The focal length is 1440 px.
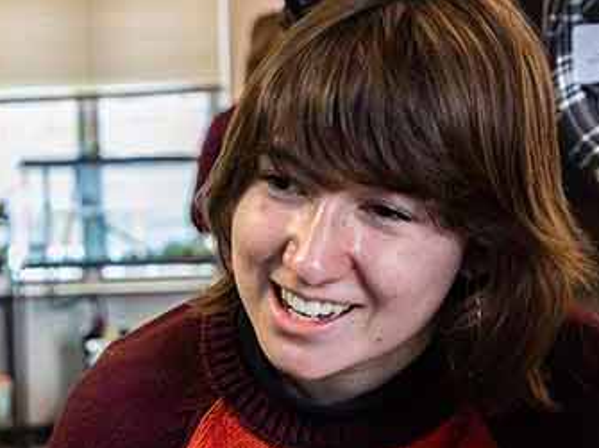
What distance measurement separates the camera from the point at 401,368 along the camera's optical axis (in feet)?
3.90

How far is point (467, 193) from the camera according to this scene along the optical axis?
1.09m

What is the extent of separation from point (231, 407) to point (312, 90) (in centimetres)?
28

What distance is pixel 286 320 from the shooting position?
42.8 inches

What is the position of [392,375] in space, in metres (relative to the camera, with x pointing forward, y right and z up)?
(1.19, 0.07, -0.12)

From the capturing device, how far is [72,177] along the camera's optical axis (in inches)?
295

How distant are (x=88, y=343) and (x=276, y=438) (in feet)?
19.2

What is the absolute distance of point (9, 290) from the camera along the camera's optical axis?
23.8 ft

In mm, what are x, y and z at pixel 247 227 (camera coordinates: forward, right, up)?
(1098, -40, -3)

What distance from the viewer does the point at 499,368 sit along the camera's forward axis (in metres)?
1.16

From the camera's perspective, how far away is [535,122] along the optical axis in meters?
1.12

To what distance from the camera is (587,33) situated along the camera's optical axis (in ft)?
4.85

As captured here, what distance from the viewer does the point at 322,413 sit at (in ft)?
3.84

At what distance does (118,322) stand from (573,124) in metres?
6.09

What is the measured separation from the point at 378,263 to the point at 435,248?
49mm

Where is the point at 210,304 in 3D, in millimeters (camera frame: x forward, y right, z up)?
(1251, -77, -68)
